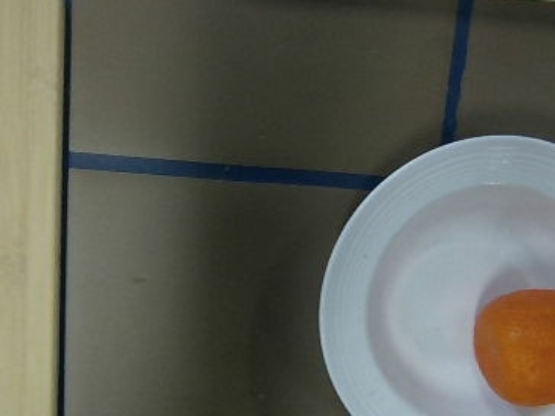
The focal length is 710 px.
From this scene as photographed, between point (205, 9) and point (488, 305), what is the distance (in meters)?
0.256

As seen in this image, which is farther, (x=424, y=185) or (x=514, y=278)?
(x=514, y=278)

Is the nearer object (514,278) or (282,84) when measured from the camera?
(282,84)

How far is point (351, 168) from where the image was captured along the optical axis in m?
0.456

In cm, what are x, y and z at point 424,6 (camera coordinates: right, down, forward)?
(9.1, -12.4, 44.7)

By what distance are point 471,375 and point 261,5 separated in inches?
10.98

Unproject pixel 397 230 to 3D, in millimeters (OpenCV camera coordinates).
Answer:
(74, 14, 436)

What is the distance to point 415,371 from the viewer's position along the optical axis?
46.3cm

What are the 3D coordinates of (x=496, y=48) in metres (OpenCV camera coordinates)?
(0.138, -0.101, 0.455)

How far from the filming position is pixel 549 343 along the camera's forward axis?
1.372ft

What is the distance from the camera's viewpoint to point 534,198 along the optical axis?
447mm

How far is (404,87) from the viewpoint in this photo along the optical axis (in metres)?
0.452

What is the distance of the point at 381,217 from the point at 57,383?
0.762 ft

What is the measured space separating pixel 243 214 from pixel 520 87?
0.643 ft

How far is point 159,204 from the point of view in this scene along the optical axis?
44.4cm

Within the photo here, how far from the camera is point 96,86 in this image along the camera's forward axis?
432 millimetres

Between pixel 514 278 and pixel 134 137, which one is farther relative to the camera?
pixel 514 278

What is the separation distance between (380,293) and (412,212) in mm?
56

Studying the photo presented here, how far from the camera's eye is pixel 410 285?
1.503ft

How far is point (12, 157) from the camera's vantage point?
1.382 feet

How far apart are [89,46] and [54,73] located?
27 mm
